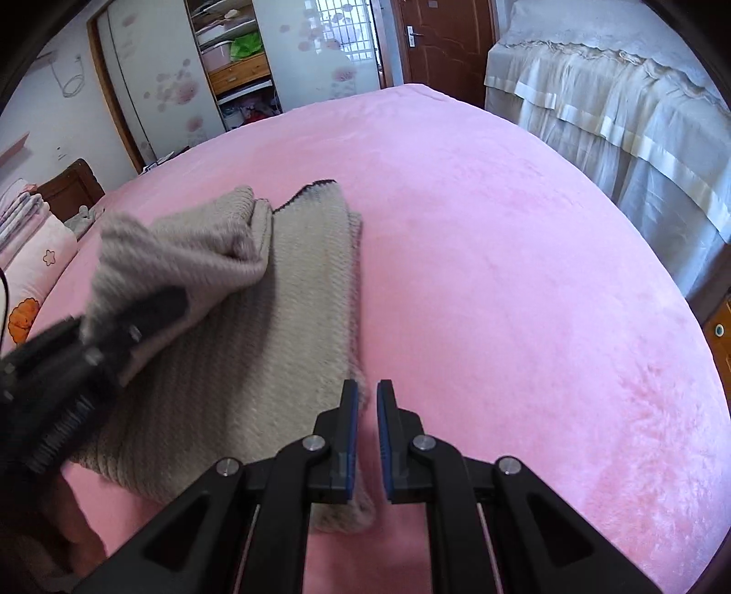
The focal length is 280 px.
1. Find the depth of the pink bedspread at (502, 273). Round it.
20 cm.
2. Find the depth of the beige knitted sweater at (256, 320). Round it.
18 cm.
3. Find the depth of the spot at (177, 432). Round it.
13 cm.
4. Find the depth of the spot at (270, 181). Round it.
40 cm.
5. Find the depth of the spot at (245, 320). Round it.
18 cm.
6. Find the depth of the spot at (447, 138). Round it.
38 cm.
